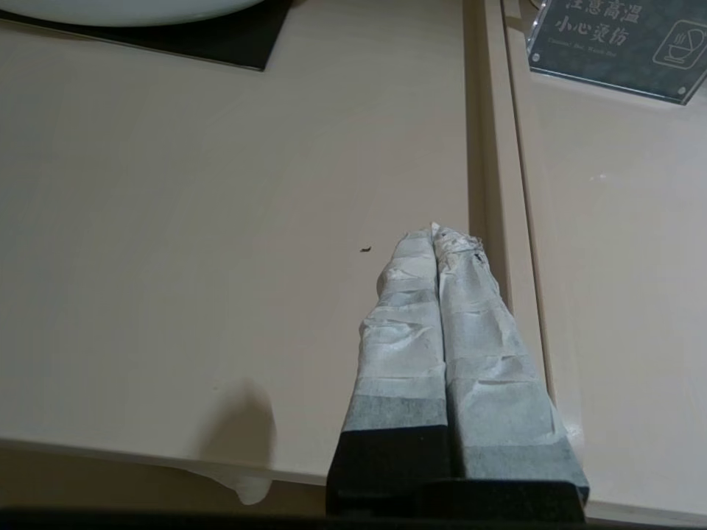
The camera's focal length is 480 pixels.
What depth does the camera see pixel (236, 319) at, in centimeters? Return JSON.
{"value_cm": 24.7}
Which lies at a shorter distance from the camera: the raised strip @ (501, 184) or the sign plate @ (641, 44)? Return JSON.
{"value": "raised strip"}
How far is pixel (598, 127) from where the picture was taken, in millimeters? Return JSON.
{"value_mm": 356}
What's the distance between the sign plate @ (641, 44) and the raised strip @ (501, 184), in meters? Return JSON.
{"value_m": 0.200}
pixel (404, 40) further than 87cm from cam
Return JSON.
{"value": false}
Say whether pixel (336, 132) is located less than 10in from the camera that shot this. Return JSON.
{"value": false}
